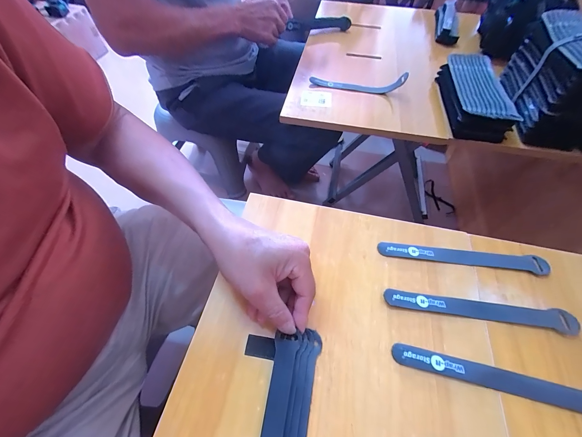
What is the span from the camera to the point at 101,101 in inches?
11.45

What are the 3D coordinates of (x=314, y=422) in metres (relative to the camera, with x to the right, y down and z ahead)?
(0.021, 0.181, 0.226)

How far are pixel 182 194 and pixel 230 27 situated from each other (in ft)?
1.556

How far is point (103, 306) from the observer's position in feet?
0.984

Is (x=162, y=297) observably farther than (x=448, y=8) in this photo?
No

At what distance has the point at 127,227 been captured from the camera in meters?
0.377

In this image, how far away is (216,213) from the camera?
0.841 ft

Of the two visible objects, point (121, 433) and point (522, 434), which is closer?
point (522, 434)

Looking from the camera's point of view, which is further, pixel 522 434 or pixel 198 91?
pixel 198 91

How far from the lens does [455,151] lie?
3.535ft

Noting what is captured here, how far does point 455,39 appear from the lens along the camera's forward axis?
2.103ft

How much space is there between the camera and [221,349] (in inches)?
9.99

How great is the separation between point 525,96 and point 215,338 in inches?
25.16

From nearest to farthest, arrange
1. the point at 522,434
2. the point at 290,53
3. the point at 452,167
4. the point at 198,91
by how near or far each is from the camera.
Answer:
the point at 522,434 < the point at 198,91 < the point at 290,53 < the point at 452,167

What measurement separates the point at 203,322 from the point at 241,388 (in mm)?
71

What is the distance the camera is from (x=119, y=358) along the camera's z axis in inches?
13.57

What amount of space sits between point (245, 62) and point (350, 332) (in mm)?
718

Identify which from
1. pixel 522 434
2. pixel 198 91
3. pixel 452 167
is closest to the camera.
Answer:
pixel 522 434

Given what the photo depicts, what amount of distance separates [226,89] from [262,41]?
0.151 metres

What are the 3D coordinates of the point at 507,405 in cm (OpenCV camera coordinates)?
(19.9, 17.2, 23.5)

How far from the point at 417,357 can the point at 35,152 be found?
0.387 metres

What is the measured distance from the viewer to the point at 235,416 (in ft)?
0.752

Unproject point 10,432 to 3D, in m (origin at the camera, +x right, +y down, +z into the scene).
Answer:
(-0.247, 0.189, 0.226)
